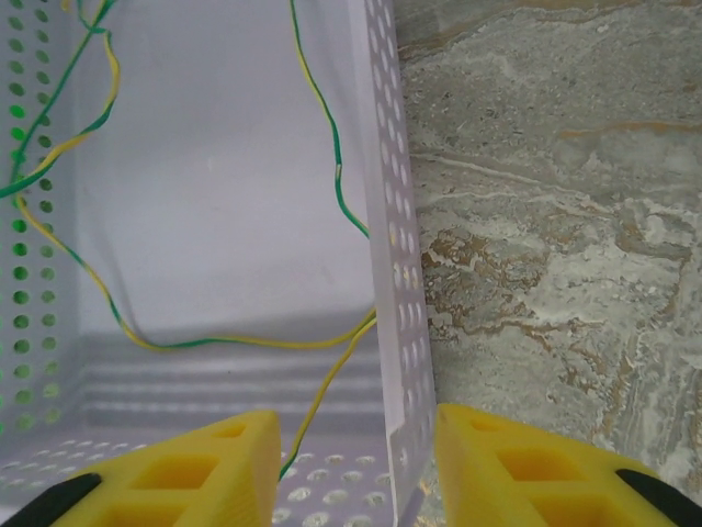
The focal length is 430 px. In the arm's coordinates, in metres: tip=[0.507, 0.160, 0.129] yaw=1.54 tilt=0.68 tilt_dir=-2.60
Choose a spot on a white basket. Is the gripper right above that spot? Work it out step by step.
White basket: pixel (199, 203)
Going straight down, the gripper lands at: (453, 368)
Gap right in the picture ≈ -0.143 m
Gap up in the picture ≈ 0.091 m
Picture right, in the arm's axes = (cos(yaw), sin(yaw)) = (cos(1.54), sin(1.54)) = (0.031, 1.000)
Picture up, in the arm's axes = (-sin(yaw), cos(yaw)) = (-1.000, 0.031)
Move = gap right · picture right + gap up · picture up = -0.143 · (0.031, 1.000) + 0.091 · (-1.000, 0.031) = (-0.095, -0.140) m
Goal = tip + move = (0.507, 0.160) + (-0.095, -0.140) = (0.412, 0.020) m
Distance to move = √((-0.095)² + (-0.140)²) = 0.169 m
Lined up (within 0.02 m)? 0.169 ≥ 0.02, so no
